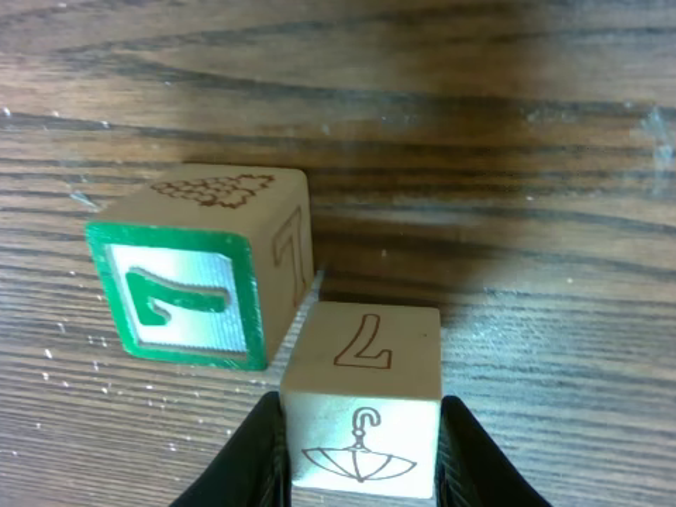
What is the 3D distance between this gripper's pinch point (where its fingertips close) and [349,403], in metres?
0.01

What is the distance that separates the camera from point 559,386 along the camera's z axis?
10.8 centimetres

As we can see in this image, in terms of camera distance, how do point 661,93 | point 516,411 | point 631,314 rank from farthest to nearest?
1. point 516,411
2. point 631,314
3. point 661,93

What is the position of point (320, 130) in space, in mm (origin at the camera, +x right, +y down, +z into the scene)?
(-3, -25, 93)

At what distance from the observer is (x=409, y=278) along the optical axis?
104 millimetres

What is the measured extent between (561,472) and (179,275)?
0.373 ft

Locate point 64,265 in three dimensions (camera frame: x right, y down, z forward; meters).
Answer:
(-0.073, 0.003, 0.128)

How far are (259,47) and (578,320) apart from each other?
0.09 m

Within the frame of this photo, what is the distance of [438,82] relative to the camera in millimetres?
83

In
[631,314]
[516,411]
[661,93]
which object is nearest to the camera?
[661,93]

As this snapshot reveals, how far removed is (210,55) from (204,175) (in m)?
0.02

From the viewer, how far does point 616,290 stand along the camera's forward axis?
9.4cm

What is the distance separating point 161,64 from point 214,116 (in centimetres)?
1.4

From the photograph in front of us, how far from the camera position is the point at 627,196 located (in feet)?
0.28

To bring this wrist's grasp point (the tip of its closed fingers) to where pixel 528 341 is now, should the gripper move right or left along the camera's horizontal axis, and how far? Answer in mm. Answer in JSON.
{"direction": "right", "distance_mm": 37}

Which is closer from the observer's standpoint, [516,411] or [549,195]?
[549,195]

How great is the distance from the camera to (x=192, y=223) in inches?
2.98

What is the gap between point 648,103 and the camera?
0.08 metres

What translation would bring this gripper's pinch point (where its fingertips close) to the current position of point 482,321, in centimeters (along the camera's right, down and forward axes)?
(2.6, -1.8, 1.0)

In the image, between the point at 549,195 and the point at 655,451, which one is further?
the point at 655,451

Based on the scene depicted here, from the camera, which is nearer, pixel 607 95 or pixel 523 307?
pixel 607 95

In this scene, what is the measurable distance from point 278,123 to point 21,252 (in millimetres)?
84

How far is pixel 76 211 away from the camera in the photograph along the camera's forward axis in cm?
11.8

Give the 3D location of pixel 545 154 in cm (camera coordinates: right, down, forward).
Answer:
(4.0, -1.9, 8.4)

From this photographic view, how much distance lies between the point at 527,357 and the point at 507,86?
2.48 inches

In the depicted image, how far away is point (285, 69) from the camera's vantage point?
89 mm

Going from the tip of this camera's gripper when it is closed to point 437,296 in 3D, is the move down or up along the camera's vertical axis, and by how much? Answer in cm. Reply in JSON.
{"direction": "up", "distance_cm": 2.4}
